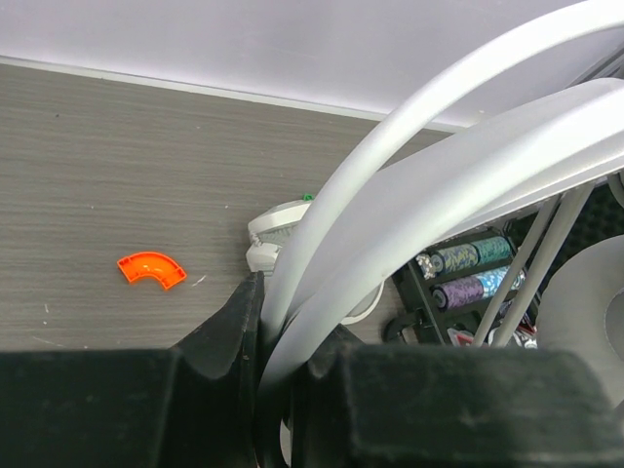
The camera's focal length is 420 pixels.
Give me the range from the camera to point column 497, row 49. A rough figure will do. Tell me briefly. About 8 cm from the camera.
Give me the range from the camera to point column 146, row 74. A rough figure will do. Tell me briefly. About 67 cm from the camera.
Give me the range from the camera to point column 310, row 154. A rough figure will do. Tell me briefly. About 73 cm from the camera.
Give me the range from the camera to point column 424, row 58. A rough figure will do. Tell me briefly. About 74 cm from the camera.
